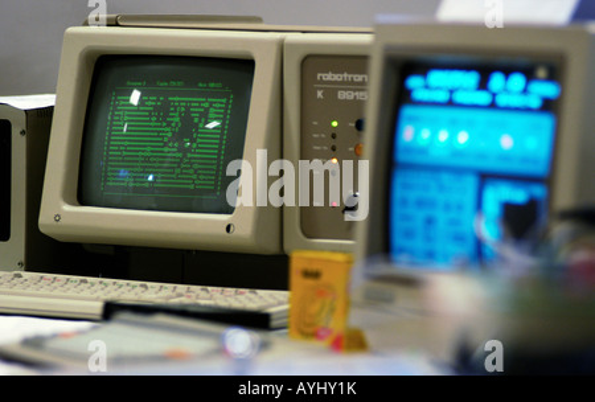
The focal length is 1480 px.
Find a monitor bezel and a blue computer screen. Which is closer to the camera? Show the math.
Monitor bezel: at (159, 222), depth ~ 170.9 cm
Blue computer screen: at (468, 160), depth ~ 131.8 cm
Comparison: 131.8 < 170.9
Answer: blue computer screen
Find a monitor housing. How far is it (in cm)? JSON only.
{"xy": [257, 151], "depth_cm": 168.3}
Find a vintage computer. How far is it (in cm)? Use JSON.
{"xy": [185, 143], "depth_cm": 172.2}
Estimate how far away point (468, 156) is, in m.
1.318
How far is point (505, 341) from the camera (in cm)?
122.3
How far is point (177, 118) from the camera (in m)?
1.730
